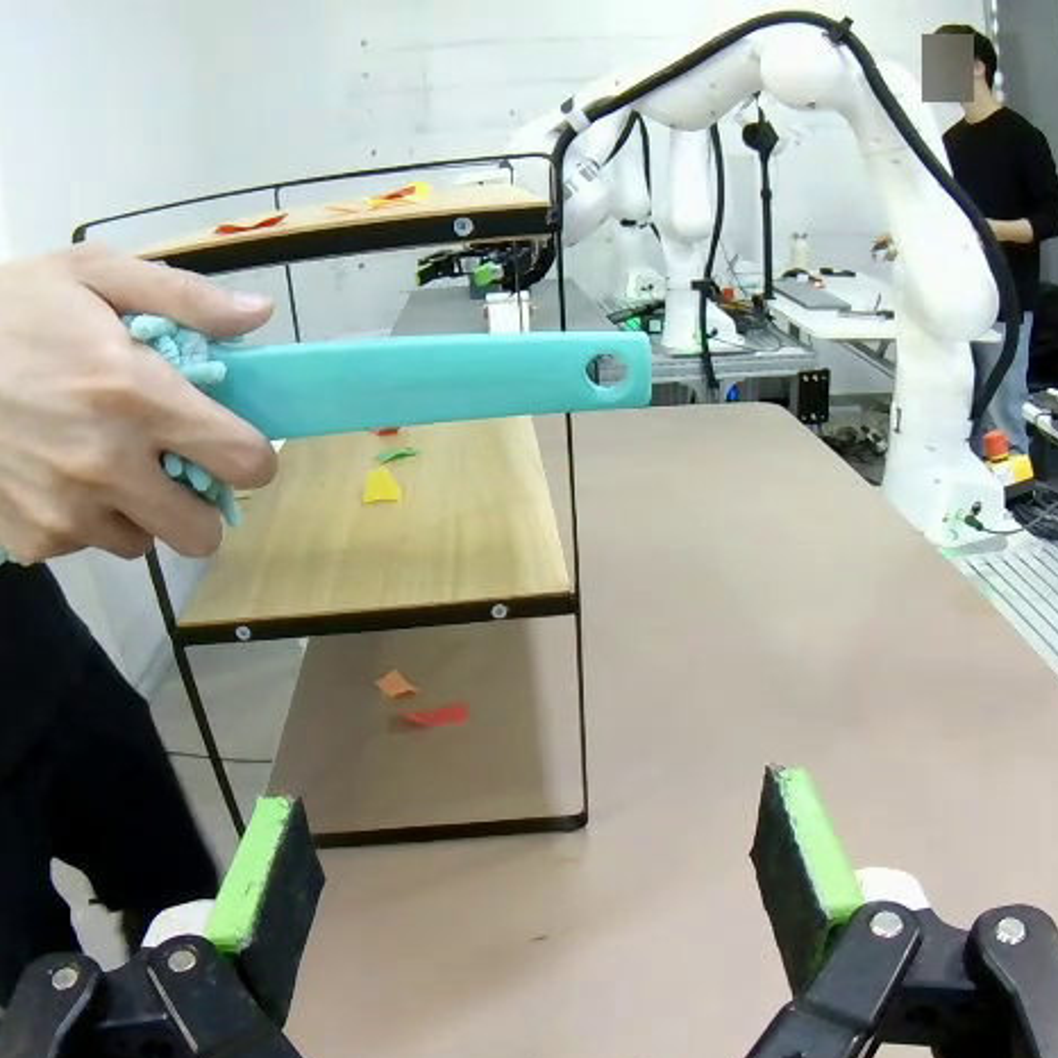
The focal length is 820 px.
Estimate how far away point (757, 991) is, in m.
0.347
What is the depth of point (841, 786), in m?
0.467
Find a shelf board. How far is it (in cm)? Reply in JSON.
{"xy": [312, 232], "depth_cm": 30.9}
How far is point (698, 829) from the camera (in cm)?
45.1
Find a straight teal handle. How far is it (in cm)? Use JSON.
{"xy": [325, 387], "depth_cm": 25.7}
